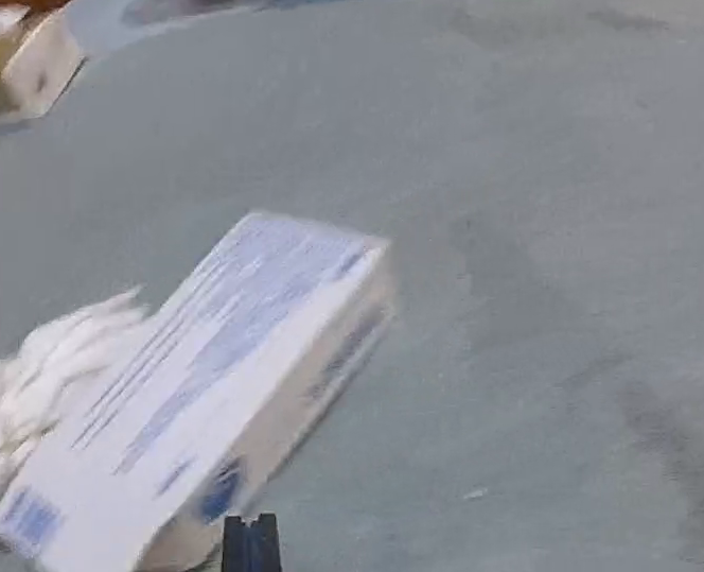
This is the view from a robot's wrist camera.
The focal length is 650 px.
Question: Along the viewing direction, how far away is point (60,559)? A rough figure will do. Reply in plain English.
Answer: The depth is 140 mm.

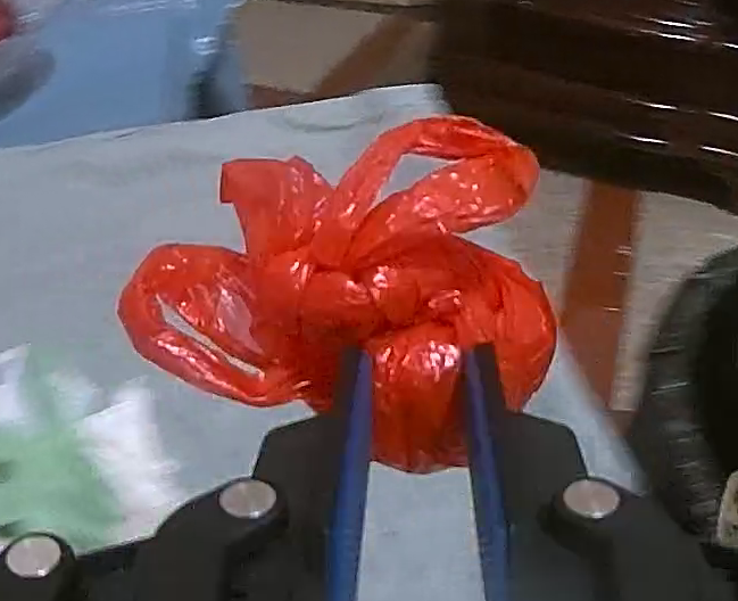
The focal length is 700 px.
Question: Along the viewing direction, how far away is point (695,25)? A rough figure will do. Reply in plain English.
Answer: The depth is 1249 mm.

